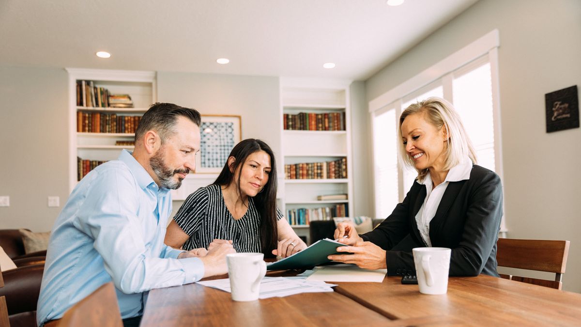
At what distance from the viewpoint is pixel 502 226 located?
11.0 ft

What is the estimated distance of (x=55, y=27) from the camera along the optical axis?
3945 millimetres

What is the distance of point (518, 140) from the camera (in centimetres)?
320

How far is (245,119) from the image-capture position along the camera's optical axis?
5.59m

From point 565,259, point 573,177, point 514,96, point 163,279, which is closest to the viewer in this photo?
point 163,279

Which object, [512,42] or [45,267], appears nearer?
[45,267]

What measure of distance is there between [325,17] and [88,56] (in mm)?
2670

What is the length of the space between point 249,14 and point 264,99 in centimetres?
195

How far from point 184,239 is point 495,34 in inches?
111

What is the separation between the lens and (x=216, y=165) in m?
5.48

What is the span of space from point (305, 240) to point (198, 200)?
3.74 metres

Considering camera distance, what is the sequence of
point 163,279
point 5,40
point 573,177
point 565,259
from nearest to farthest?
point 163,279 < point 565,259 < point 573,177 < point 5,40

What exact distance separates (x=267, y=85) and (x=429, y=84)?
6.90ft

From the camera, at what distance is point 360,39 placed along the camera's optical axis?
4.37 metres

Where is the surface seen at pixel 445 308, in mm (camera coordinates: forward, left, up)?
(864, -307, -287)

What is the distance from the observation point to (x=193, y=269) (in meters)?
1.24

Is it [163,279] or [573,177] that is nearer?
[163,279]

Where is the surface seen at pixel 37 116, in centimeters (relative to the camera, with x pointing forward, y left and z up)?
(512, 297, 54)

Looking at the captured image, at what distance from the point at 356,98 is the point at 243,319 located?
17.8 ft

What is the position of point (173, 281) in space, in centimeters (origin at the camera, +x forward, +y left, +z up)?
(119, 32, -32)

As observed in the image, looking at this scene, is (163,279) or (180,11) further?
(180,11)

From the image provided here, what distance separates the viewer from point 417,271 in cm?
99

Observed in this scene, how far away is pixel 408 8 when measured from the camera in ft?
12.1
